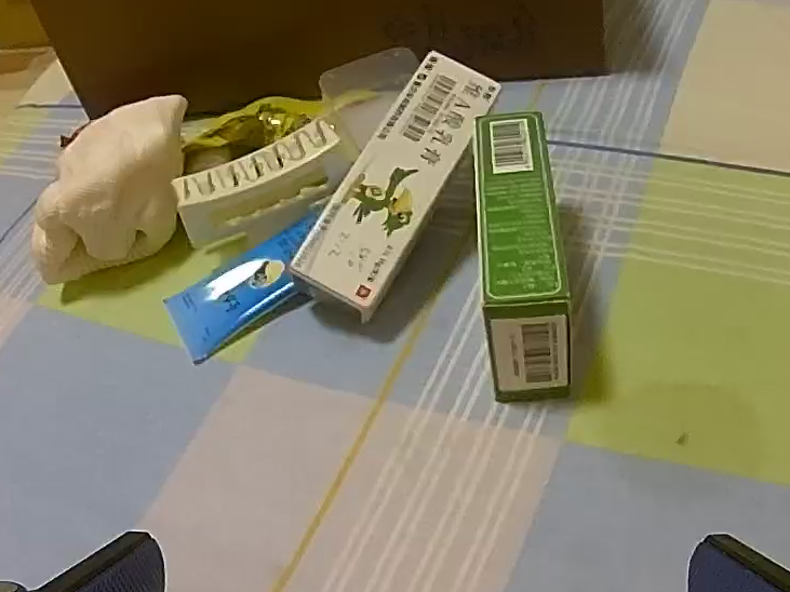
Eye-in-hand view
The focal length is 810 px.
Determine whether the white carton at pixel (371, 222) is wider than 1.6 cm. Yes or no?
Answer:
Yes
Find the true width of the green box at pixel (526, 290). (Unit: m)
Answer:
0.030 m
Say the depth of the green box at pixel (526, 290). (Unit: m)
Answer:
0.273 m
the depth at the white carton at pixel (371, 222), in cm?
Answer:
33.7 cm
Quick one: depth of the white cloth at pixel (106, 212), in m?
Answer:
0.368 m
